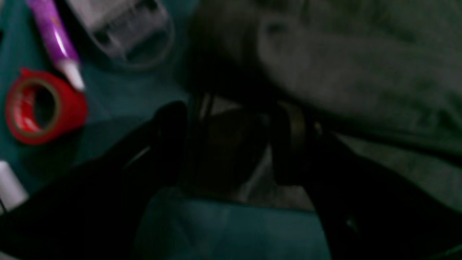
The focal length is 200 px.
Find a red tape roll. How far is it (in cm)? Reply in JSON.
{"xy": [33, 134], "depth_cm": 12.2}
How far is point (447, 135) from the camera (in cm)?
12.5
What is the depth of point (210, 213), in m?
0.127
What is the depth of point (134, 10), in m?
0.118
